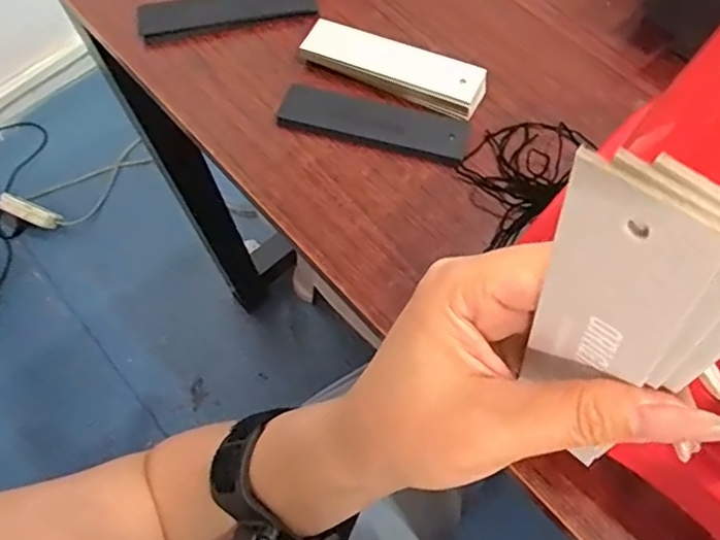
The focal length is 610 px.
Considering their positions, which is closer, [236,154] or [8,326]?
[236,154]

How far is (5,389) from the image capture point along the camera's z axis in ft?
3.701

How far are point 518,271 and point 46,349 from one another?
1192 millimetres

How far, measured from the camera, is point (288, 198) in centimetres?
38.4

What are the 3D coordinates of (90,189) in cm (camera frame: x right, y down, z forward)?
(-57.3, -17.2, 128.6)

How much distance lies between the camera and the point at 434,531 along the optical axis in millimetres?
512

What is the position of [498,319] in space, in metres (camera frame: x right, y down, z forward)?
(0.039, 0.014, 0.169)

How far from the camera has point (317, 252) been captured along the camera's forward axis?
361mm

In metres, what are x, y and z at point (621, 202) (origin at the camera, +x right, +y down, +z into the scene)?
(0.049, -0.013, 0.114)

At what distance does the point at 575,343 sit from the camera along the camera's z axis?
0.158m

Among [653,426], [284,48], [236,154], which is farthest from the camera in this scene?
[284,48]

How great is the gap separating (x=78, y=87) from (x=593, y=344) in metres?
1.447

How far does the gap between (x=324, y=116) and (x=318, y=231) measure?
8.7 cm

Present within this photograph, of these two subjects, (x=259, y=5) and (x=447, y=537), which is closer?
(x=259, y=5)

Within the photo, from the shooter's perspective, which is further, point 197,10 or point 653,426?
point 197,10

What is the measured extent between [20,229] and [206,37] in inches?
38.27

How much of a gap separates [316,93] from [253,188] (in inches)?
3.34

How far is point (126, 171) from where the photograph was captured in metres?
1.295

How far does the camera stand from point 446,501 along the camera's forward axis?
0.514 metres

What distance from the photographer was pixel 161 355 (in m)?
1.110

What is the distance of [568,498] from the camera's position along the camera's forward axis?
29.5 cm

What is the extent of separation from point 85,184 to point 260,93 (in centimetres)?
101.0

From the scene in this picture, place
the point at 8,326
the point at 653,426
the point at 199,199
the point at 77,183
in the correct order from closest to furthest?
the point at 653,426 < the point at 199,199 < the point at 8,326 < the point at 77,183
